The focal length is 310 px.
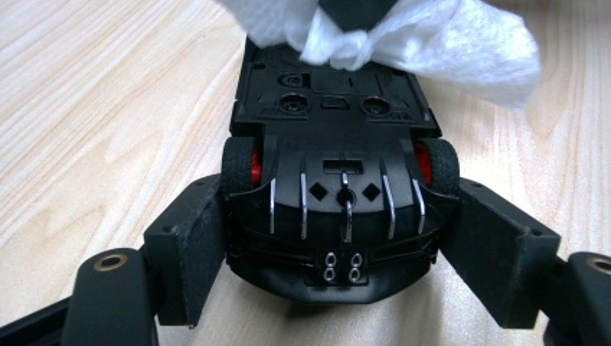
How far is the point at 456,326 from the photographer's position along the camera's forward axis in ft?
0.33

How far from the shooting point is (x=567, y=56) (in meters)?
0.17

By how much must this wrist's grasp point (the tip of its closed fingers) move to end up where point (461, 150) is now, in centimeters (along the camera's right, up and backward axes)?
(5.9, 1.7, -2.3)

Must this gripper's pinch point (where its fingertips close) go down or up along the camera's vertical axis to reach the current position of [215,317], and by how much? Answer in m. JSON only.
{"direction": "down", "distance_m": 0.042}

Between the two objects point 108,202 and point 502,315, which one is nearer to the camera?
point 502,315

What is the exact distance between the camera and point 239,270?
8.5cm

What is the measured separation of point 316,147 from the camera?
0.263 ft

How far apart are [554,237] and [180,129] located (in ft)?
0.48

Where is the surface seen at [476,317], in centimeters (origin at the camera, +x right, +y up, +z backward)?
(5.6, -4.8, -10.2)

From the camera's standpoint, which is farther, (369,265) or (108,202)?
(108,202)

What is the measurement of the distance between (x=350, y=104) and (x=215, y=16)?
150 millimetres

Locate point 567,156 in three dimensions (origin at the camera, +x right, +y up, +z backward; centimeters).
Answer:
(11.2, 0.7, -13.3)

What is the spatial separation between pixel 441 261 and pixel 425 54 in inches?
2.95

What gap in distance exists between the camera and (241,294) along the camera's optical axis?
0.11m

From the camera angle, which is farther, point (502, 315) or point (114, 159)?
point (114, 159)

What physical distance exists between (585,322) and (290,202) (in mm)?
55

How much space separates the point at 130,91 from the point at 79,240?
0.268ft

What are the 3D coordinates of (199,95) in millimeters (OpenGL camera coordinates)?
(-55, 40, -161)

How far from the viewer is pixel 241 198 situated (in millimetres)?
74

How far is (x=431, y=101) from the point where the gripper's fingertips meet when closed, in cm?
7.8

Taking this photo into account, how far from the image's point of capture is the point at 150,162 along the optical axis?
141 mm

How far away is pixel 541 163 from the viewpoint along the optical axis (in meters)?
0.13

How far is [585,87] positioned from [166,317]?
0.20 metres

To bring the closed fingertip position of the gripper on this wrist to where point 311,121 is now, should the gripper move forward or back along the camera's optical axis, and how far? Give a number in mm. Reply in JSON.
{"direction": "back", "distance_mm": 27}

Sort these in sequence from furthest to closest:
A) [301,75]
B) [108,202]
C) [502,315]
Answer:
[108,202], [301,75], [502,315]

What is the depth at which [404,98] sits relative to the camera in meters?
0.10

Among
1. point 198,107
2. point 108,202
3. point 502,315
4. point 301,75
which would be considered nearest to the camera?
point 502,315
